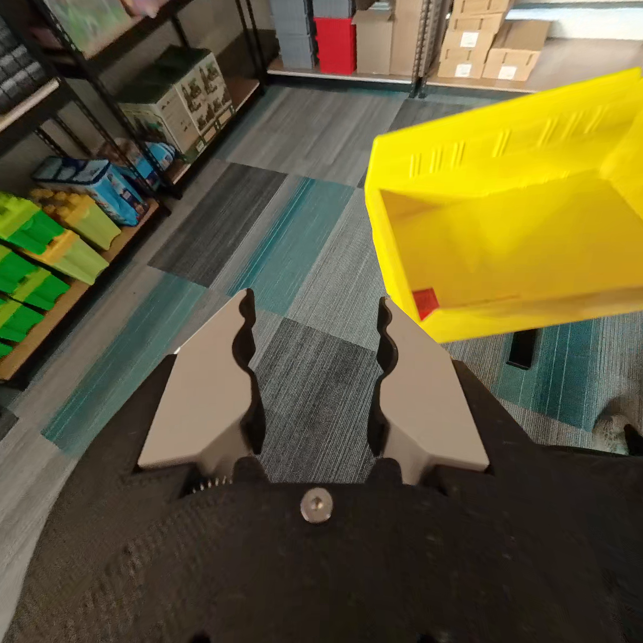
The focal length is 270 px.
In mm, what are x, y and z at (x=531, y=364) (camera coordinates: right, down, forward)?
(824, 167, 1056)

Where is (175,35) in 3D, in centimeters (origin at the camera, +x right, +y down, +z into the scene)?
(-108.8, -213.7, 201.7)

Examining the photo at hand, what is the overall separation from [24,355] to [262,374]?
3.795 ft

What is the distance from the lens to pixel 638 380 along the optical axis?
3.215 feet

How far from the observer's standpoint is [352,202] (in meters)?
1.552

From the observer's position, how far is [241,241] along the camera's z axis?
60.38 inches

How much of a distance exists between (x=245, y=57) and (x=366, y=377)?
9.641ft

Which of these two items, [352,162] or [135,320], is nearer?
[135,320]

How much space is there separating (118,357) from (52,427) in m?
0.382

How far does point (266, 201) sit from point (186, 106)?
723mm

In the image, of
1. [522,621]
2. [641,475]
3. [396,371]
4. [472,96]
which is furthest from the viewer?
[472,96]

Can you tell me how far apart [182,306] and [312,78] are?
6.992 feet

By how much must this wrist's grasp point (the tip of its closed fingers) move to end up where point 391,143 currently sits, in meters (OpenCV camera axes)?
(0.074, -0.172, 0.129)

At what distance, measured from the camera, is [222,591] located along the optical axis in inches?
1.59

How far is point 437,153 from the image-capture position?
0.964 ft

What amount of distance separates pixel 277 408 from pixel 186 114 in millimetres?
1802

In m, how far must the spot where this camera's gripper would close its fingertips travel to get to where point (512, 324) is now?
0.179

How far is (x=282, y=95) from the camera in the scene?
213.6 centimetres

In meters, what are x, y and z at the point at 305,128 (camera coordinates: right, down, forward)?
(-0.110, -1.362, 1.906)

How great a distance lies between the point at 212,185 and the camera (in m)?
1.778

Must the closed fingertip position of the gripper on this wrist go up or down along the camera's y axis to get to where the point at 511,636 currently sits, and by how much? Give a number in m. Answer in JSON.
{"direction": "down", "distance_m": 0.058}

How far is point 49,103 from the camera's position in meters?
1.078

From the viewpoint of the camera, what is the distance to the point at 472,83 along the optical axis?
1718mm

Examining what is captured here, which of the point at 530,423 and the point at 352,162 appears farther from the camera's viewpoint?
the point at 352,162

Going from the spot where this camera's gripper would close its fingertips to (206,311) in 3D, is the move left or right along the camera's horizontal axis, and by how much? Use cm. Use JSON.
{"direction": "left", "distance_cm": 57.9}

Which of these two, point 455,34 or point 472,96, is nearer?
point 455,34

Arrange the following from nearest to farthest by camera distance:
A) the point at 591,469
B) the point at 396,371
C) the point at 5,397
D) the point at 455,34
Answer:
the point at 396,371
the point at 591,469
the point at 5,397
the point at 455,34
